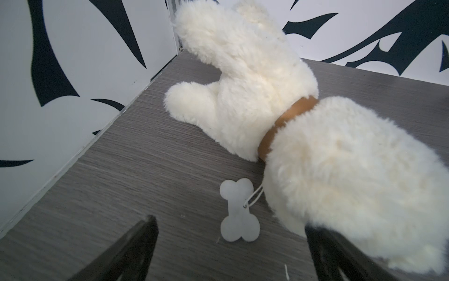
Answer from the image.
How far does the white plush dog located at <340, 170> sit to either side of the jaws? 5.2cm to the right.
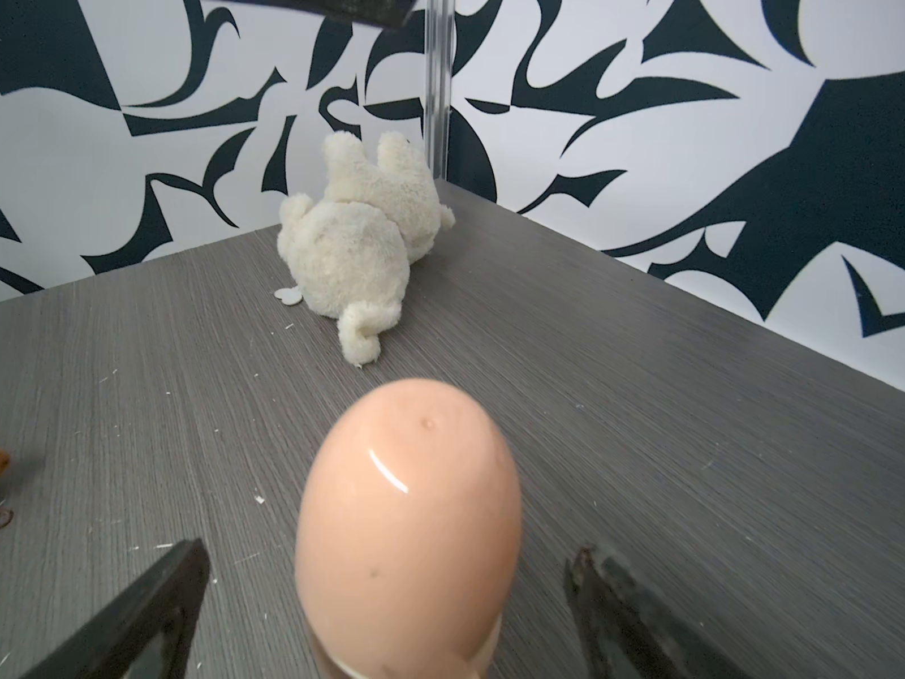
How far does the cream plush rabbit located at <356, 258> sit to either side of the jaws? 3.8cm to the left.
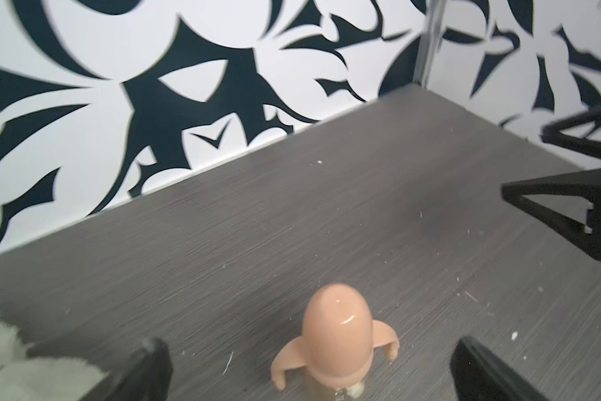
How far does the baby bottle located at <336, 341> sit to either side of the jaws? 2.3cm to the right.
